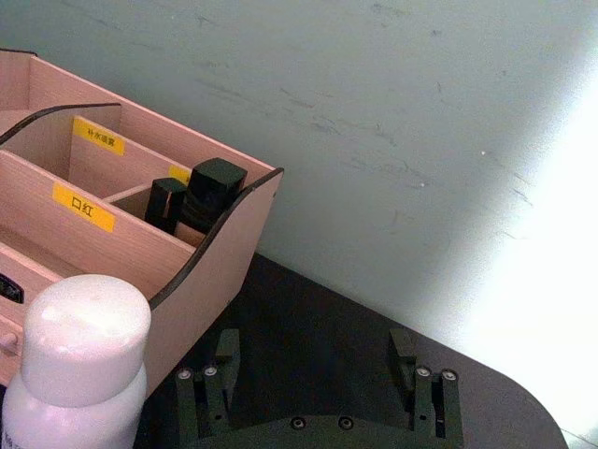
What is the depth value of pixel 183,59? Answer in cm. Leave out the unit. 40.5
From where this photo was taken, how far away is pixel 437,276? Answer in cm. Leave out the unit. 41.1
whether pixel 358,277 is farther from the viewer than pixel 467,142 yes
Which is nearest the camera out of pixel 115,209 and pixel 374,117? pixel 115,209
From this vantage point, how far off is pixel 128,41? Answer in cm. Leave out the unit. 41.6
